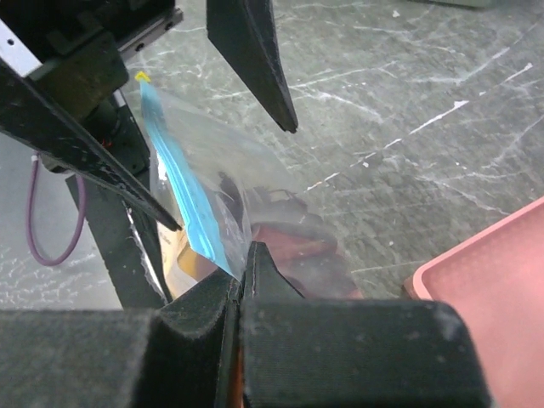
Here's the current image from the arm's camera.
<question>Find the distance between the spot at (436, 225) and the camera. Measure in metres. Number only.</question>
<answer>0.479</answer>
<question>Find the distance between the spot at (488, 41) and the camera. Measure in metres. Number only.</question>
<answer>0.549</answer>
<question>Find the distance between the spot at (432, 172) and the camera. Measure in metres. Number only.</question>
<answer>0.499</answer>
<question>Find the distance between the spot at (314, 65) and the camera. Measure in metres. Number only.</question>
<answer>0.558</answer>
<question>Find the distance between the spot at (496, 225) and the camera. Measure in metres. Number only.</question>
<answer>0.391</answer>
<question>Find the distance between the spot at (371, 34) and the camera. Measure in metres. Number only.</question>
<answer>0.566</answer>
